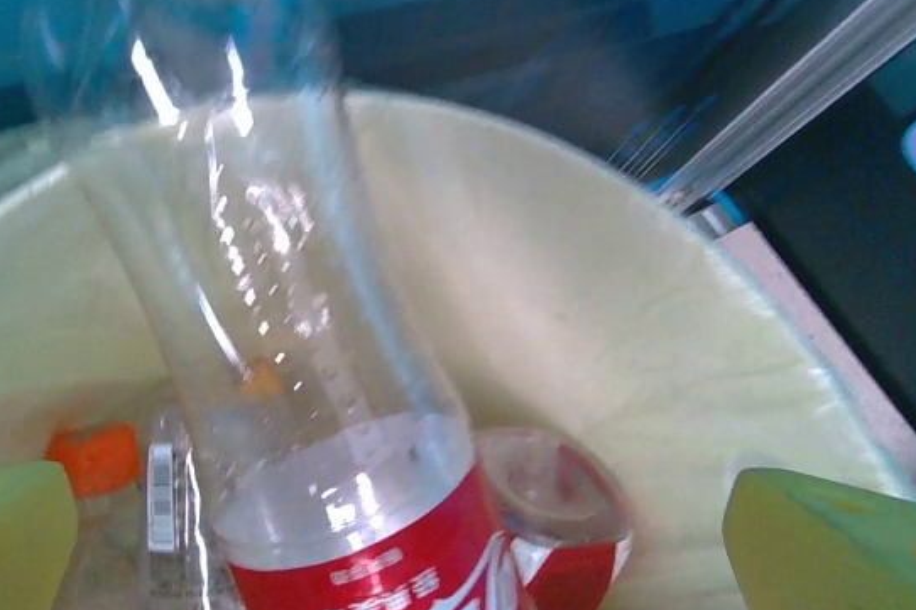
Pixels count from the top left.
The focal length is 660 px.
Tap the red label at (372, 592) on its side nearest the orange cap at (98, 455). Does it scoot left or right as the camera sees it? Answer in JSON.
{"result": "right"}
Someone faces the lens and wants the orange cap at (98, 455). Starting from the red label at (372, 592), which way should they reach, their right or left? Answer in JSON.
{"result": "right"}
